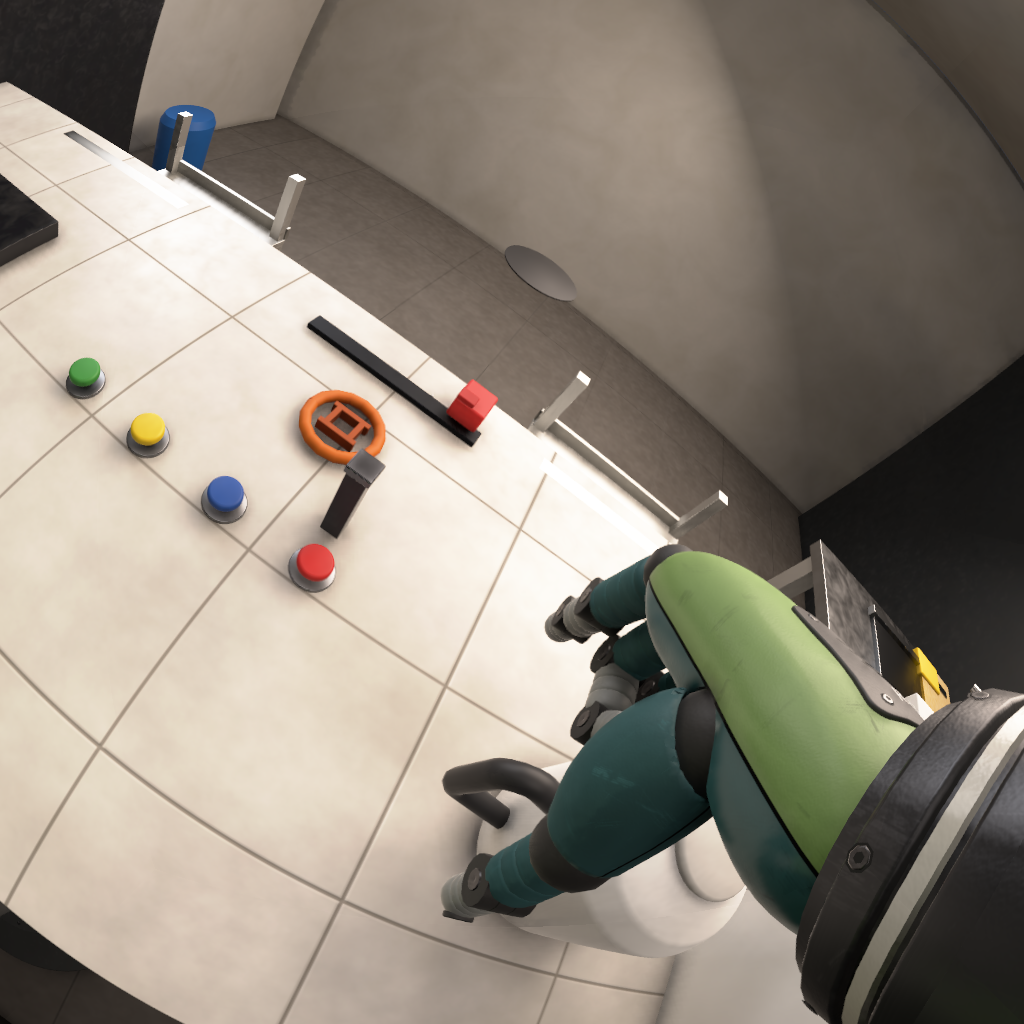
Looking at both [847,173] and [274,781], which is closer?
[274,781]

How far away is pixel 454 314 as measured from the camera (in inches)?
96.15

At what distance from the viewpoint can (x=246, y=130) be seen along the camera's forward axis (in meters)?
2.436

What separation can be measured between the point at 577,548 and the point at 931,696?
60.87 inches

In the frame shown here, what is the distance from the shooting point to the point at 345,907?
0.362 metres

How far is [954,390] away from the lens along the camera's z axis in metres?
2.504

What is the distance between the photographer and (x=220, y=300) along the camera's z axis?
626 mm

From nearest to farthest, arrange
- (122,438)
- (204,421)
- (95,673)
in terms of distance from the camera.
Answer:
(95,673)
(122,438)
(204,421)

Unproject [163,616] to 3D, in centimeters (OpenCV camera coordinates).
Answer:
(-32.4, 9.7, 41.1)

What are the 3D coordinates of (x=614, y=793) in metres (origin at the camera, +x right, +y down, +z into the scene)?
(0.019, 0.053, 0.089)

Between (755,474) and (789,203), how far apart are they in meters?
1.824

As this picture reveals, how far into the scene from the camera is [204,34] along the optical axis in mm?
1582

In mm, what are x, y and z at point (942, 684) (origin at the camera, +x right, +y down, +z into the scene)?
(1606, 644, 1437)

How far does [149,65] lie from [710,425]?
13.040 feet

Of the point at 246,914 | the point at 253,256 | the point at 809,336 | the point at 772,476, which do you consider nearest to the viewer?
the point at 246,914

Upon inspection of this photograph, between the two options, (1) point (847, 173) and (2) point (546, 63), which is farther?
(2) point (546, 63)

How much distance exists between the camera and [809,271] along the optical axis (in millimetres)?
2484

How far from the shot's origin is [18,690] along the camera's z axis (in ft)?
0.970

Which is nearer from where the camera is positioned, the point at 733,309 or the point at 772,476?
the point at 733,309

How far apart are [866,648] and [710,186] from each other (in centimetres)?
247.8

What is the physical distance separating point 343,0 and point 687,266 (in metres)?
2.818

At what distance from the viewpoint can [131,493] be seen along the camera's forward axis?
17.50 inches

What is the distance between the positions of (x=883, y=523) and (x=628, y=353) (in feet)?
6.373
